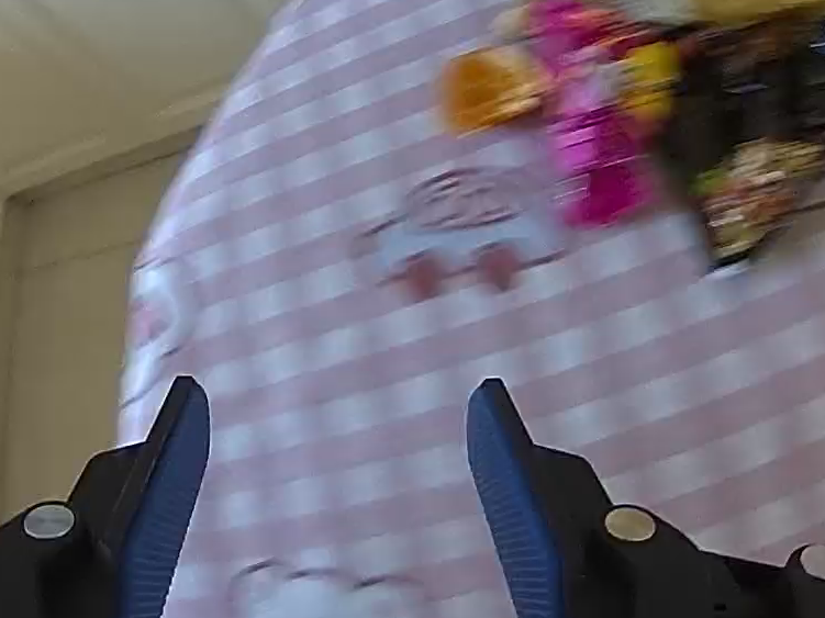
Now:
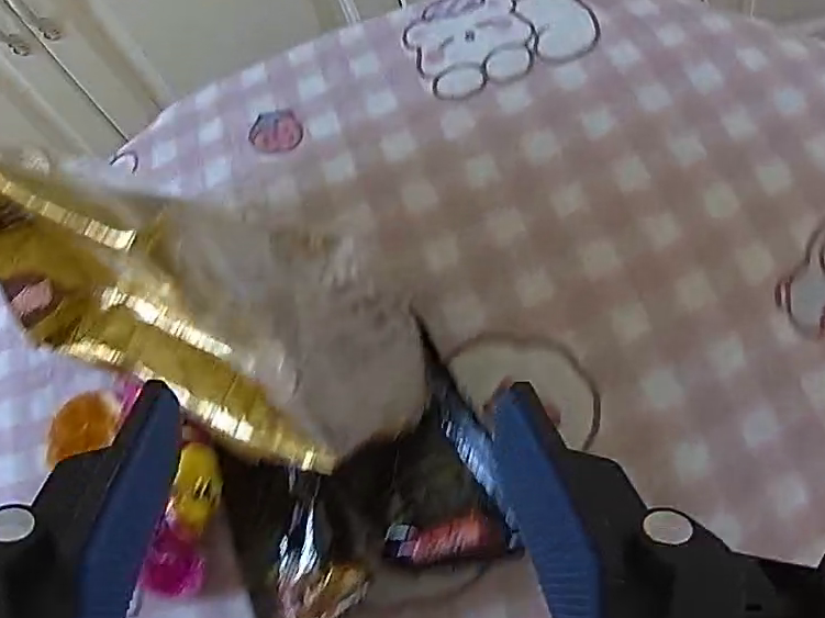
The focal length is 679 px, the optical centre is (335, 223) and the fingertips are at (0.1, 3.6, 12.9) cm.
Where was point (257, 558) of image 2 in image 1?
[691, 168]
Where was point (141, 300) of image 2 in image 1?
out of view
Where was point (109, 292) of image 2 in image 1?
out of view
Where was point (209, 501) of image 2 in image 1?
[674, 94]
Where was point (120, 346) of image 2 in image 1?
out of view
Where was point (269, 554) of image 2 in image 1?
[707, 160]
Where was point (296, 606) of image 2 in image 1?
[745, 204]
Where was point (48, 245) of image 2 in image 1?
out of view
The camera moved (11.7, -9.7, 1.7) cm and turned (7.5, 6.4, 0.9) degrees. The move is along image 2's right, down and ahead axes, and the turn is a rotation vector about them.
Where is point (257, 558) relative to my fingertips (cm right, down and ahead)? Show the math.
Same point in image 1: (691, 168)
Lens distortion: too large to triangulate
Depth by eye ~ 19.2 cm
Right of the camera ~ -2.4 cm
Down from the camera ~ 10.4 cm
From the fingertips = (right, down, depth) - fingertips = (-2.4, 10.4, 19.2) - (0.1, 3.6, 12.9) = (-2.5, 6.8, 6.3) cm
Between the fingers? no
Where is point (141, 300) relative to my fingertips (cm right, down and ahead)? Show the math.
Same point in image 1: out of view, so can't triangulate
Depth by eye ~ 18.7 cm
Right of the camera ~ -5.5 cm
Down from the camera ~ 2.2 cm
From the fingertips = (right, down, depth) - fingertips = (-5.5, 2.2, 18.7) - (0.1, 3.6, 12.9) = (-5.6, -1.4, 5.8) cm
Between the fingers? no
